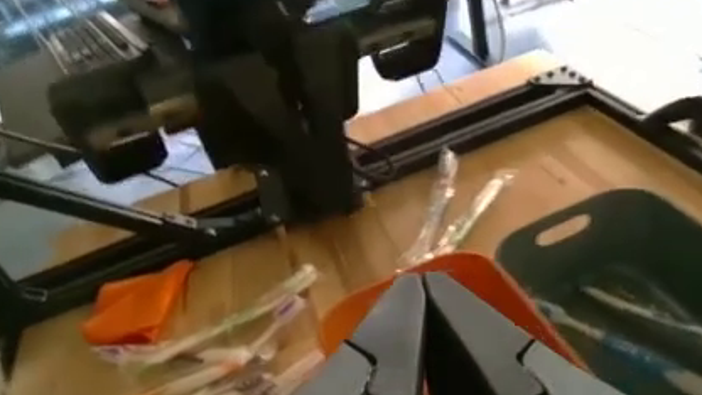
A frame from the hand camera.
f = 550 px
Of point (306, 274) and the dark grey bin located at (653, 335), the camera is closer to the dark grey bin located at (653, 335).
Comparing how far point (194, 63) and the orange bin located at (496, 287) are from the camera, the farther is the orange bin located at (496, 287).
Point (390, 108) appears at a camera distance of 79.2 cm.
The z-distance from the camera to point (221, 134) is 24.1 cm.
In camera coordinates, point (319, 105) has a depth of 23.0 cm.
Comparing point (392, 129) and point (517, 260), the smaller distance from the camera belongs to point (517, 260).
The dark grey bin located at (653, 335) and the orange bin located at (496, 287) sit about 12.0 cm from each other.
